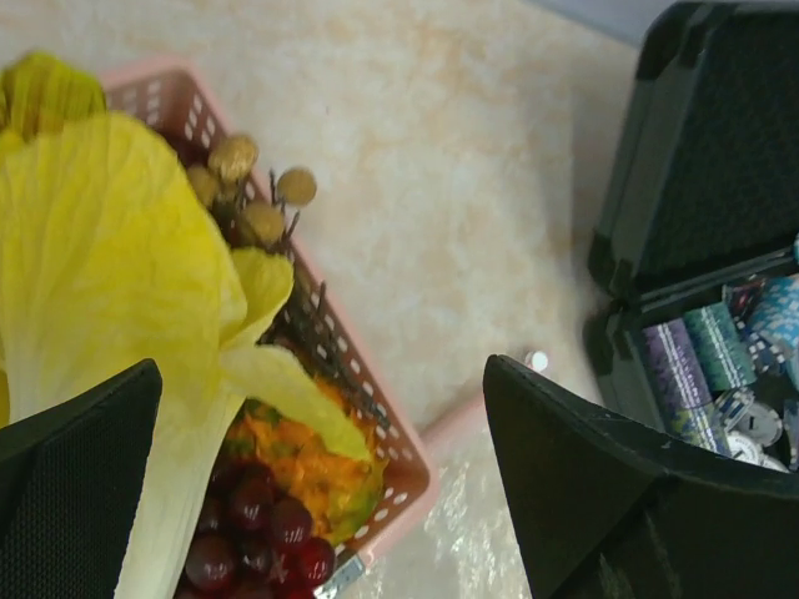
Operator: depth of the pink basket at pixel (155, 87)
Report lengths in cm. Just the number.
Robot: 30.2
Operator: How far off is the brown kiwi-like ball at pixel (295, 187) from whoever took this picture (cm)? Just the number.
Robot: 29.7
Operator: What left-right shift would put the TCP in line with the pink basket at pixel (155, 87) (cm)? Just the number. Count right as positive.
Robot: -9.6
